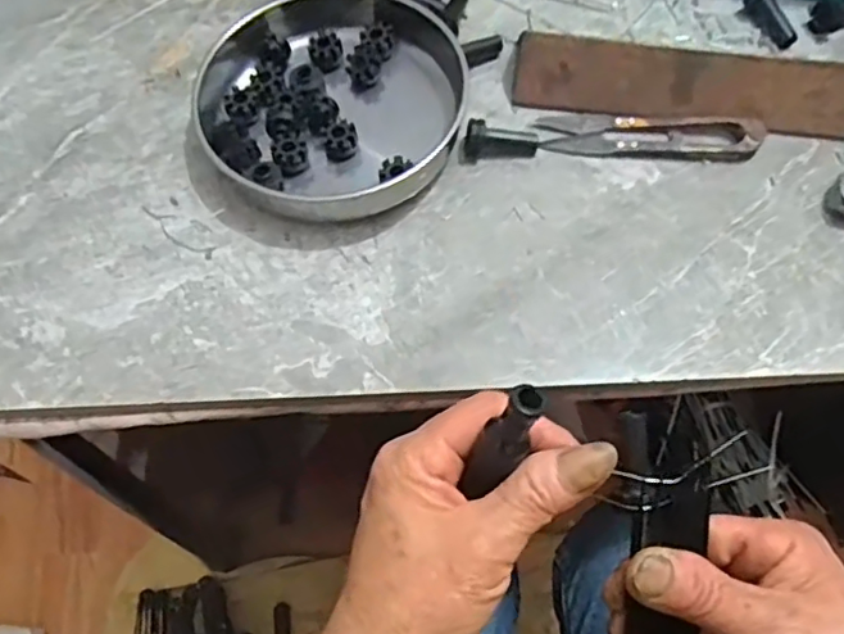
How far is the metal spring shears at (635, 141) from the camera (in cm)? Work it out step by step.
Edge pixels: (542, 138), (763, 140)
Physical span across the line of sight ~ 11.7 cm
Span in the image = sqrt((763 - 542)**2 + (140 - 138)**2) = 221 px
Focal length ~ 740 px
Depth = focal length * physical span / span in the image = 740 * 11.7 / 221 = 39.2 cm
